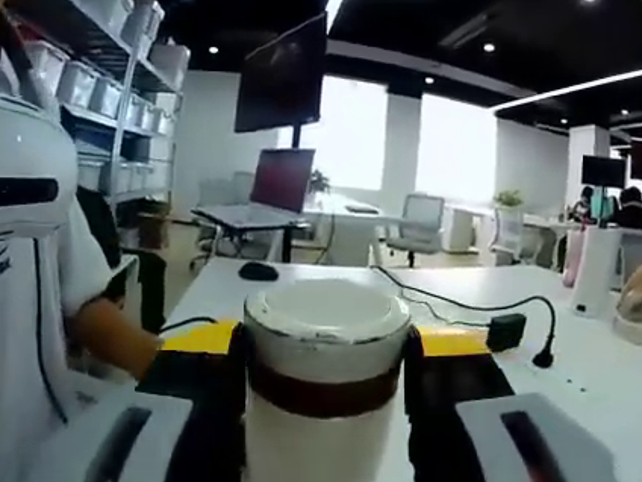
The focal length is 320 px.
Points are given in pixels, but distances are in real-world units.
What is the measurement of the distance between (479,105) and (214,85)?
467.0 centimetres

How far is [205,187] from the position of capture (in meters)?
2.48

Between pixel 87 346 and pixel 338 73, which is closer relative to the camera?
pixel 87 346

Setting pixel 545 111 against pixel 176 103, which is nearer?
pixel 176 103

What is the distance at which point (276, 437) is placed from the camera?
0.10 m

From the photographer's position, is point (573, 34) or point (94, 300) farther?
point (573, 34)

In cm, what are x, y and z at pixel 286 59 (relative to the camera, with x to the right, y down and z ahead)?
(-11.9, -61.5, 96.4)

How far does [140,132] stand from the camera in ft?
7.74

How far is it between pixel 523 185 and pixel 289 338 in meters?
6.31

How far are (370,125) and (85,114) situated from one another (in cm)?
420.1

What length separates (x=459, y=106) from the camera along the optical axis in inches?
197.55

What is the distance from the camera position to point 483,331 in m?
0.56

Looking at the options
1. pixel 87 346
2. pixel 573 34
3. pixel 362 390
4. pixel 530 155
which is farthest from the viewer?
pixel 530 155

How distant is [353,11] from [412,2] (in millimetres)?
756

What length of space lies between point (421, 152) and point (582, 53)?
10.262 ft

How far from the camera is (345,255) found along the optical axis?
110.24 inches

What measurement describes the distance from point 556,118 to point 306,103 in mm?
6455

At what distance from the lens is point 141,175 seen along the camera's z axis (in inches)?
100.85

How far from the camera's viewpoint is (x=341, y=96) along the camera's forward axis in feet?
15.19

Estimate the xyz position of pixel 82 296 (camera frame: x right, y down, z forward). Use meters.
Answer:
(-0.312, 0.090, 0.334)

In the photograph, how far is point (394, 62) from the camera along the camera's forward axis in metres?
4.04

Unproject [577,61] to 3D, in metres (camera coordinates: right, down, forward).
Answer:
(3.493, -2.182, 2.715)

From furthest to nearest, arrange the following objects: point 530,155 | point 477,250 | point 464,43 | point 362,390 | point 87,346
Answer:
point 530,155 > point 477,250 > point 464,43 > point 87,346 > point 362,390
